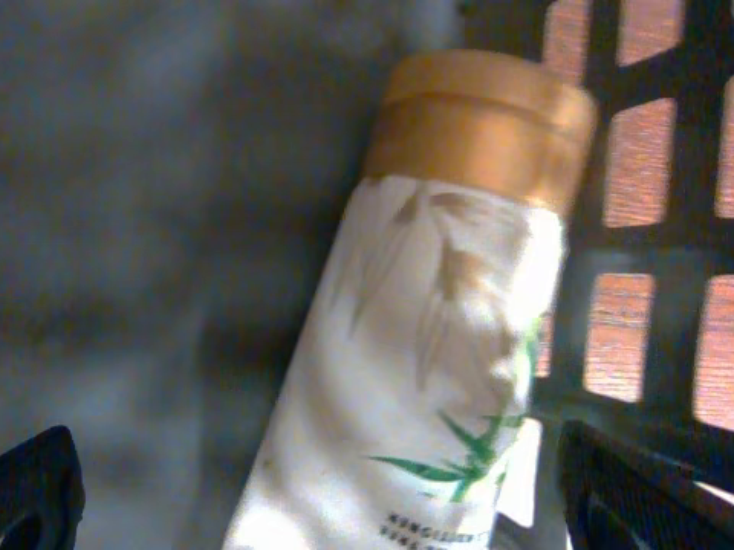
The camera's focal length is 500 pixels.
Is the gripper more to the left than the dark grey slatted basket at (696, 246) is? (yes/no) Yes
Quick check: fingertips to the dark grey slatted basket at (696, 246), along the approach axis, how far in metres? 0.011
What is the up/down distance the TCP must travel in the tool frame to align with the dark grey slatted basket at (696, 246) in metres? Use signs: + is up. +0.038
